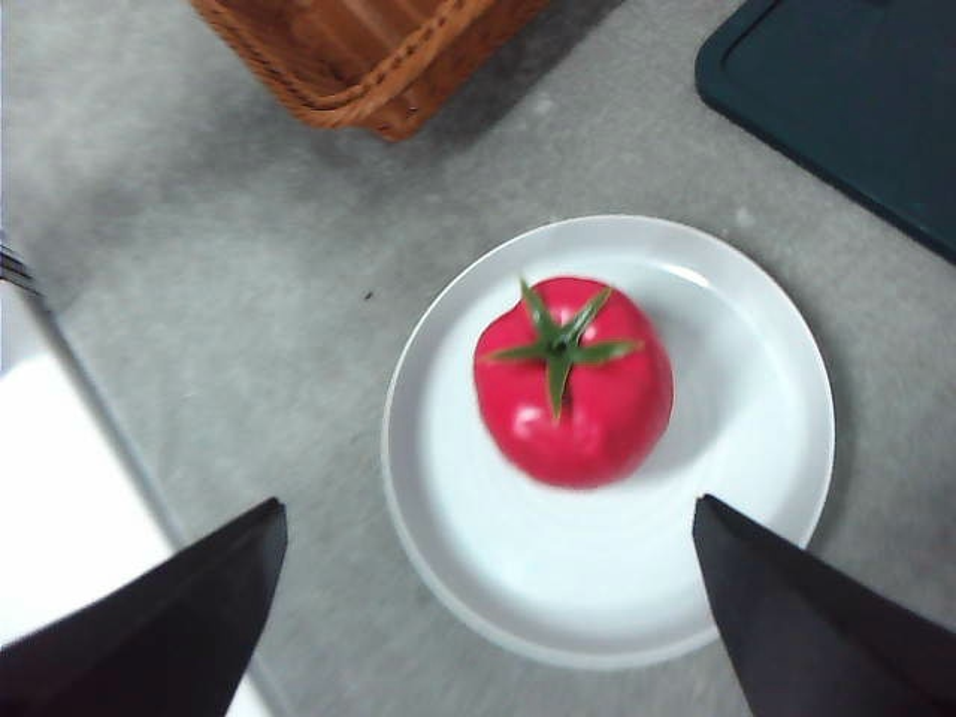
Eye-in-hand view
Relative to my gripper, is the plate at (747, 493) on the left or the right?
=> right
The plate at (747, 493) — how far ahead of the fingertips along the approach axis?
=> 0.124 metres
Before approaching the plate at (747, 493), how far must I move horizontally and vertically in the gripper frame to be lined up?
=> right: 0.101 metres; down: 0.074 metres
